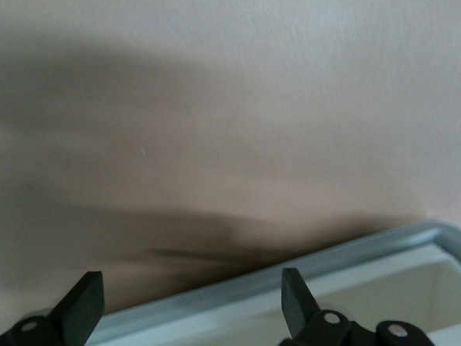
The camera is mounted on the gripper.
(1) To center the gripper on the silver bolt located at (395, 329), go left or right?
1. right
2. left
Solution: 1. right
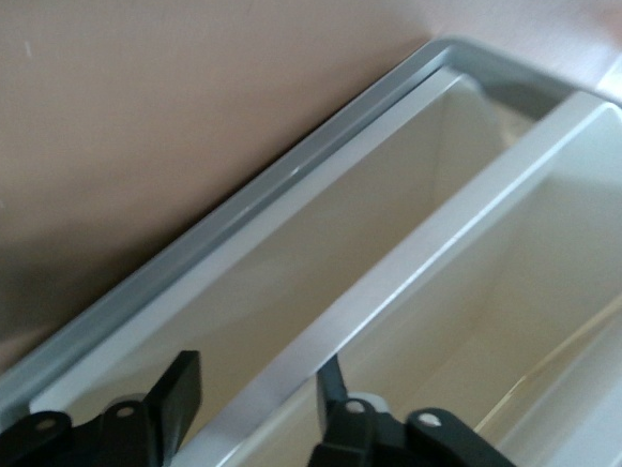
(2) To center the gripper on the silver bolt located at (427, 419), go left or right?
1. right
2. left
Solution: 1. right
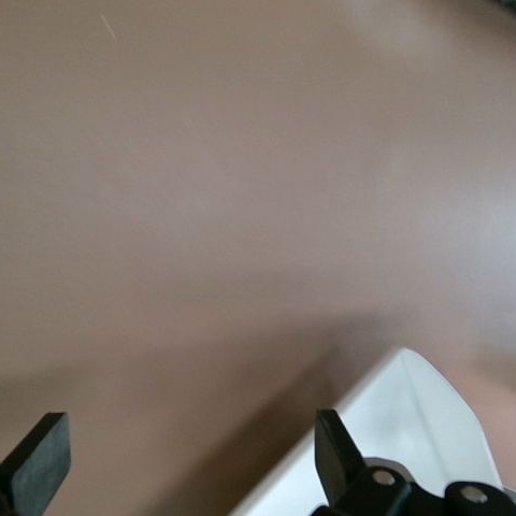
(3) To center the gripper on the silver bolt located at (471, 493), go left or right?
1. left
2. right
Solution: 2. right
